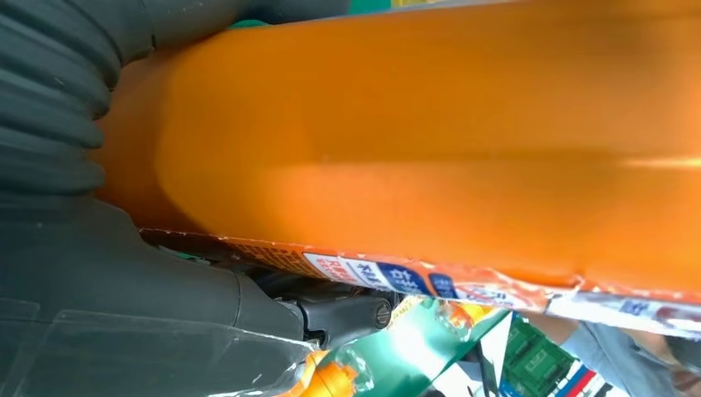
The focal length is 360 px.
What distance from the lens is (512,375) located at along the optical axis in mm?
2294

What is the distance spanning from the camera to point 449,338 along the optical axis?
689 mm
